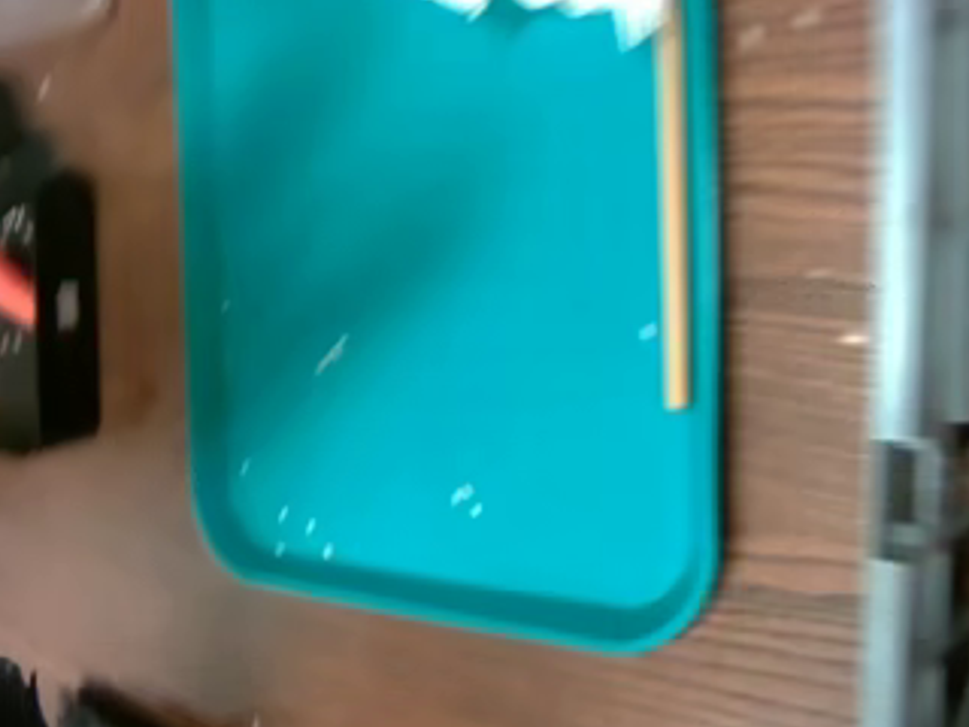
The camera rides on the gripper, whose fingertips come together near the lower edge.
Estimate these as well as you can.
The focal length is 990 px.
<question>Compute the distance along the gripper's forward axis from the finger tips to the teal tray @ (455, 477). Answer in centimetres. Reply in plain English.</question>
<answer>In the gripper's forward direction, the gap from the tips to the teal tray @ (455, 477) measures 30.3 centimetres.</answer>
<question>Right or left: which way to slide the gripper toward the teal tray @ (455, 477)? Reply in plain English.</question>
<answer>The side of the gripper that the teal tray @ (455, 477) is on is the left.</answer>
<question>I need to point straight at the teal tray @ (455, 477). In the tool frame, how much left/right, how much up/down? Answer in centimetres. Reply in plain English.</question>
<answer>The sideways and vertical offset from the gripper's axis to the teal tray @ (455, 477) is 2.1 centimetres to the left and 15.8 centimetres down.</answer>
